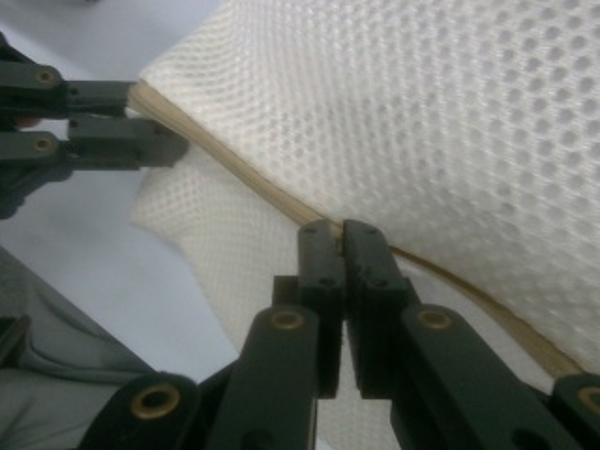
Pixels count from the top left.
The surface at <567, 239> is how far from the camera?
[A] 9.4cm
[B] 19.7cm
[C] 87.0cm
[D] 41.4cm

[A]

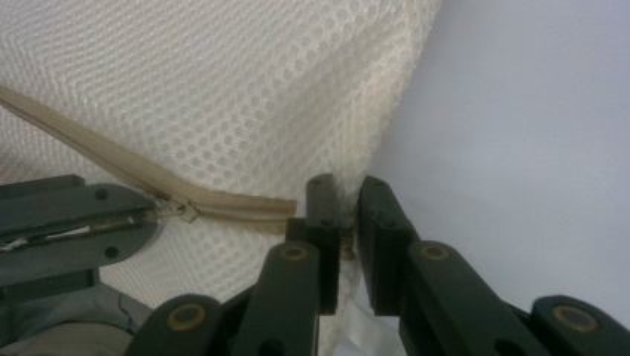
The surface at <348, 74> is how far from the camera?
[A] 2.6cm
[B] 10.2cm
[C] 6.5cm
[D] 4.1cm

[B]

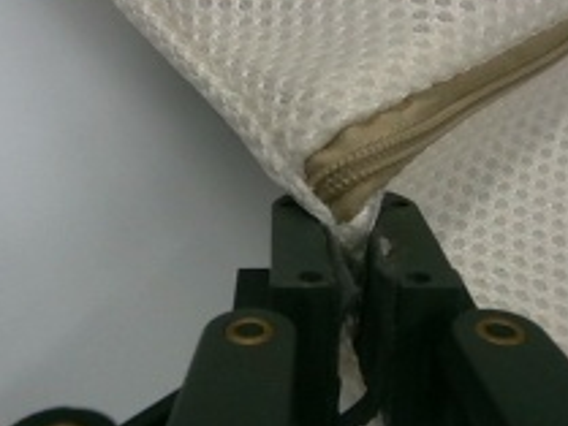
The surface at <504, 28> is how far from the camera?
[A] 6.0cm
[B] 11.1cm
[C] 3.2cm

[B]

